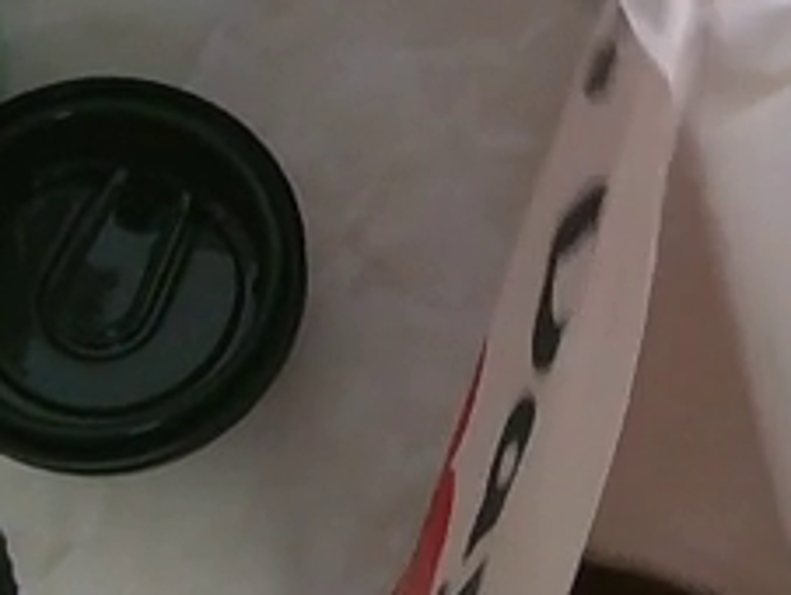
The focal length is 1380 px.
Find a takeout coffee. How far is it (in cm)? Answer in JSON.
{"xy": [99, 271], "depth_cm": 32.3}
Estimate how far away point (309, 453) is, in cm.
33.6
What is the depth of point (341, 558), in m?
0.329
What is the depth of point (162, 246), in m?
0.327
